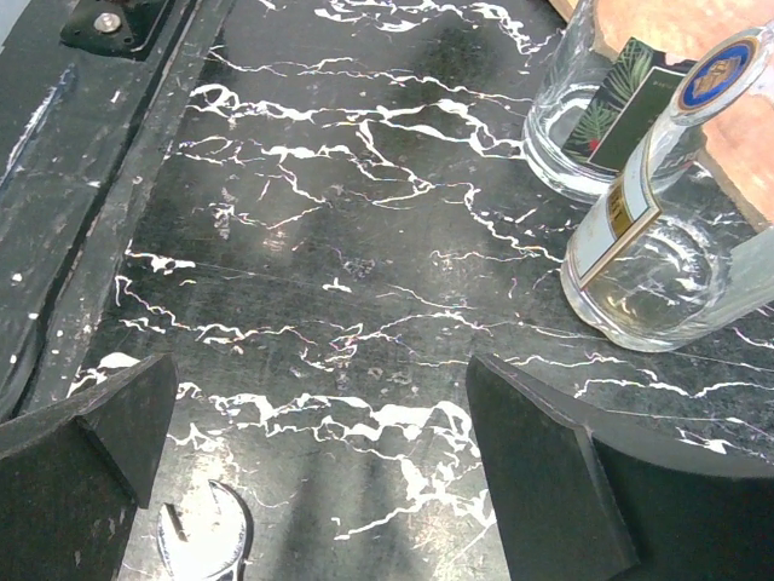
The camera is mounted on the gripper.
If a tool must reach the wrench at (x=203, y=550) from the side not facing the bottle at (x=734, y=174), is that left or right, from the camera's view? left
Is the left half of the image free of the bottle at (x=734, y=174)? yes
